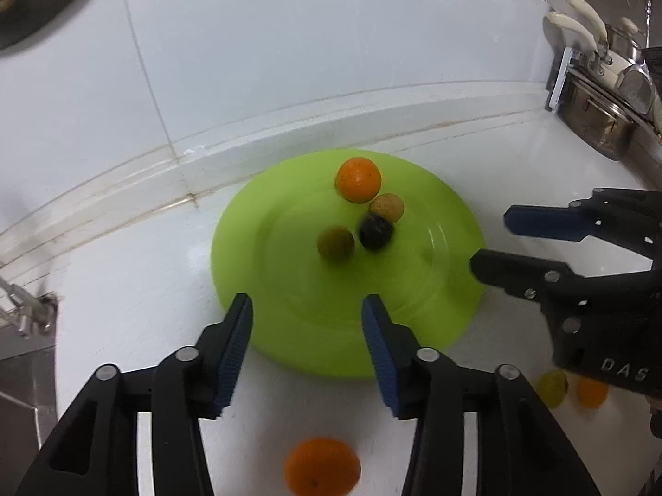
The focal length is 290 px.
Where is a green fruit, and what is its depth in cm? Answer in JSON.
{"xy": [334, 243], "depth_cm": 20.4}
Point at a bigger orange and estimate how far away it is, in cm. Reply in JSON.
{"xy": [357, 176], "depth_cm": 23.1}
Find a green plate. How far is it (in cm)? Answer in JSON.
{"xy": [265, 256], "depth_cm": 22.0}
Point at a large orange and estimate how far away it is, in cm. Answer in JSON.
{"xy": [322, 469], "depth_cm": 10.2}
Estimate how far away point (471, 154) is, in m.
0.308
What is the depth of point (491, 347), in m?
0.161
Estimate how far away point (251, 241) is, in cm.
22.3
